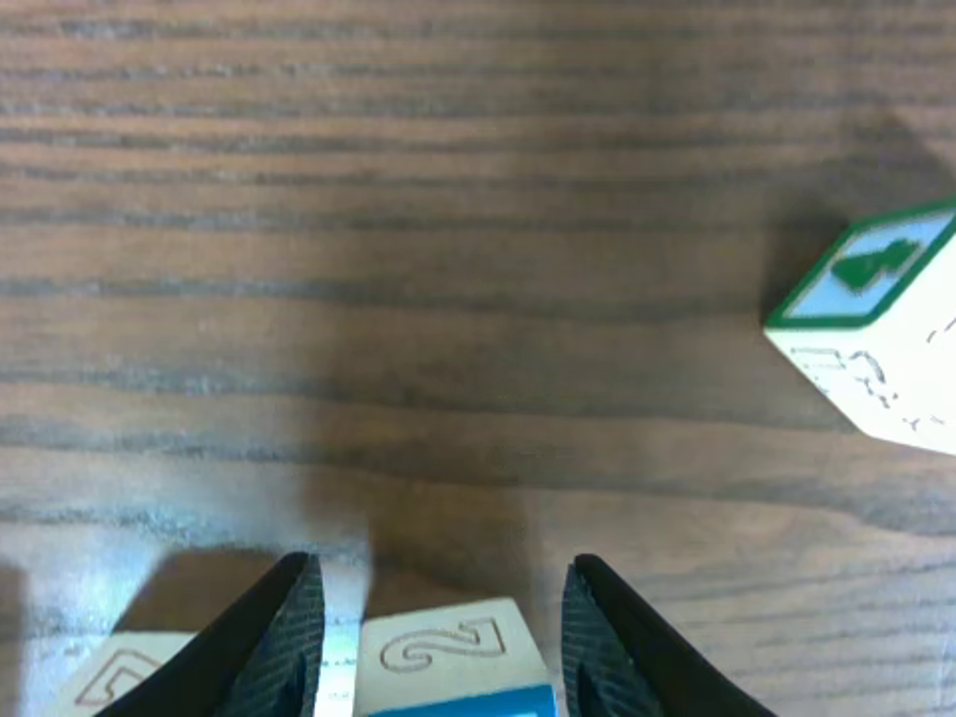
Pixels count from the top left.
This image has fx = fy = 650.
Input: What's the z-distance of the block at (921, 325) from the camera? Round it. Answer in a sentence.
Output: Along the camera's viewing axis, the block at (921, 325) is 9 cm out.
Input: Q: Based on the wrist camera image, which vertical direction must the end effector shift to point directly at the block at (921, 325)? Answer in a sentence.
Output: In the camera picture, the jaws need to travel toward the block at (921, 325) by going up.
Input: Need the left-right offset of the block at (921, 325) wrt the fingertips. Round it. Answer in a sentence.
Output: Measured sideways from the fingers, the position of the block at (921, 325) is 7 cm right.
